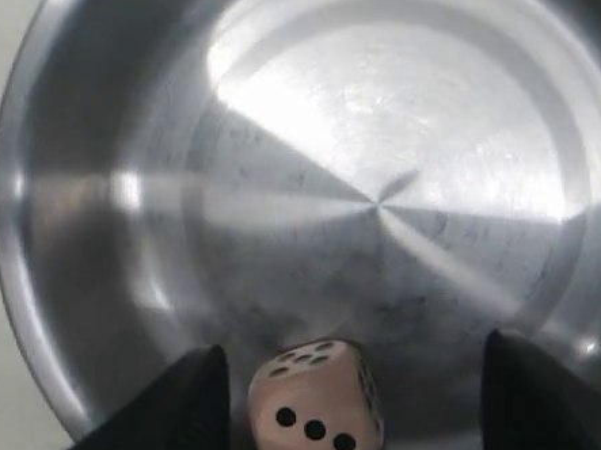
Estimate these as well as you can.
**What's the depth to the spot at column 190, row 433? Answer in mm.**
about 94 millimeters

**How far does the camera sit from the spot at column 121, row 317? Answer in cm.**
about 18.8 centimeters

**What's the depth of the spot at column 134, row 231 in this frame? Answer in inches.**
about 7.7 inches

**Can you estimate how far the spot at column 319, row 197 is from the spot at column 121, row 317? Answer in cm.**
about 6.5 centimeters

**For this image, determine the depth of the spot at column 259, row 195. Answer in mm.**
about 195 millimeters

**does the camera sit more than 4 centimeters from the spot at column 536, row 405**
yes

